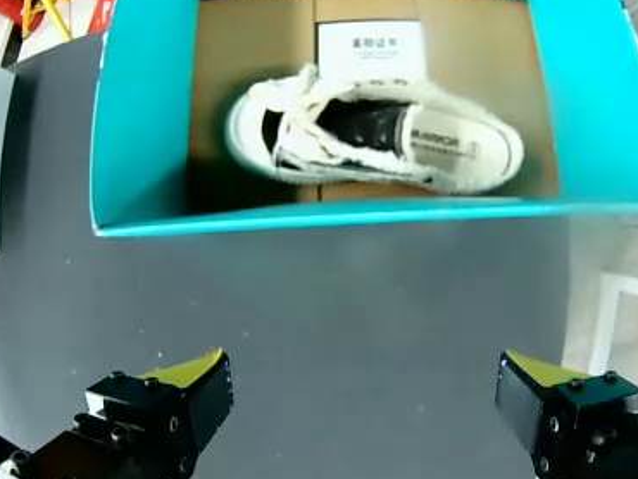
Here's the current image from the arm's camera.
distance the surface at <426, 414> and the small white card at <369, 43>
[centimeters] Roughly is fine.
40cm
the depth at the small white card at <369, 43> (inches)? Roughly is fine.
13in
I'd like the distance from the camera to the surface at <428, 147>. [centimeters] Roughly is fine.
29cm
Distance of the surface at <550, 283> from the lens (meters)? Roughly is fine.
0.32m
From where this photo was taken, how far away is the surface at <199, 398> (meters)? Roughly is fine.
0.09m
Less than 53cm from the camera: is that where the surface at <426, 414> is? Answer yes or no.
yes
